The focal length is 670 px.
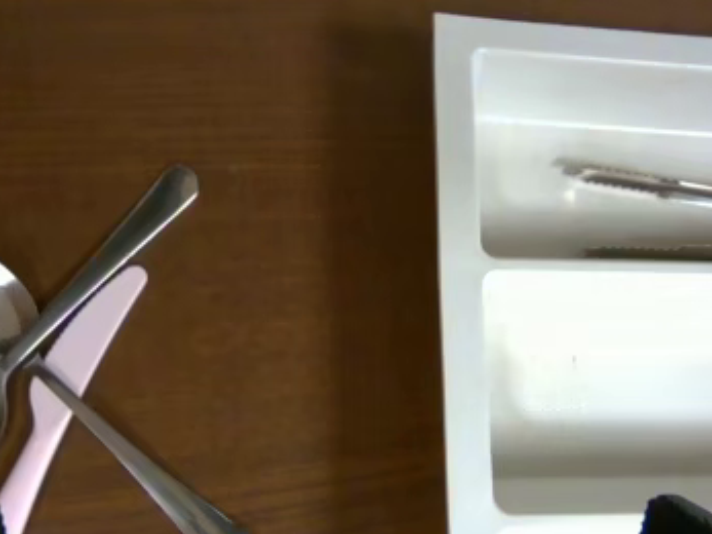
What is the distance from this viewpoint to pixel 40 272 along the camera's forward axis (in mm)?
295

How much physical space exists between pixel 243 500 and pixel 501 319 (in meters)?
0.143

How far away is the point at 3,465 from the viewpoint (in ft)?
0.882

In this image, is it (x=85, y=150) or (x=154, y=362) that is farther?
(x=85, y=150)

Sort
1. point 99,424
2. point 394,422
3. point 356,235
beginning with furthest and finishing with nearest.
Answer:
point 356,235 > point 394,422 > point 99,424

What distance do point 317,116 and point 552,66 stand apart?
0.113 metres

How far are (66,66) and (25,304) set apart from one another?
0.398ft

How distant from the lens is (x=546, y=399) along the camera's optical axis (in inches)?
12.38

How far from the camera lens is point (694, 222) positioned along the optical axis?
351 mm

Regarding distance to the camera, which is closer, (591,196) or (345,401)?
(345,401)

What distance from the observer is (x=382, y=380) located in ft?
1.003

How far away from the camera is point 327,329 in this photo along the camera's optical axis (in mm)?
308

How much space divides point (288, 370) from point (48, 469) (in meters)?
0.111

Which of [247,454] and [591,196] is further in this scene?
[591,196]

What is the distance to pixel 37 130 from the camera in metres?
0.313

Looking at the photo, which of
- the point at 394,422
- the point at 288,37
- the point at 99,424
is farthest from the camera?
the point at 288,37

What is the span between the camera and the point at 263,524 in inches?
11.06

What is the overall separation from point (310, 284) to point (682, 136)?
0.215 m

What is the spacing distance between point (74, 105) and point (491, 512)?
0.861 ft

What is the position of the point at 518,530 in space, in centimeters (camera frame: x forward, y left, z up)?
(25.3, -6.2, -10.1)

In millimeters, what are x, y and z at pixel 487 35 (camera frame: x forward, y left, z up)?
(298, -57, 101)

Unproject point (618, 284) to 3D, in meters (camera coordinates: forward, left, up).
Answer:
(0.290, -0.112, -0.008)

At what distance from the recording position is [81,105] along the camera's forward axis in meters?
0.320
